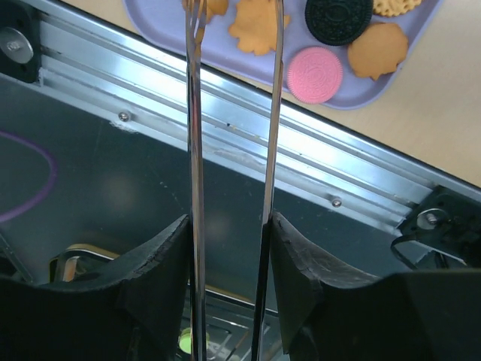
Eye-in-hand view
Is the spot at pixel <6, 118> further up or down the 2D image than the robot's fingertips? The spot at pixel <6, 118> is further up in the 2D image.
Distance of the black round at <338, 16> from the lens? Its depth is about 0.21 m.
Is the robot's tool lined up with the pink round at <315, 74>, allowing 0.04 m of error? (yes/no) No
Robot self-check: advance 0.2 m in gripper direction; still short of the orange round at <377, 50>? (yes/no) No
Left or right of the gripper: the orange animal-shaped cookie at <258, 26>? Right for the orange animal-shaped cookie at <258, 26>.
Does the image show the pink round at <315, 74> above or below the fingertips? In the image, the pink round at <315, 74> is above the fingertips.
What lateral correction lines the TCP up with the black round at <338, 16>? About 0.07 m to the right.
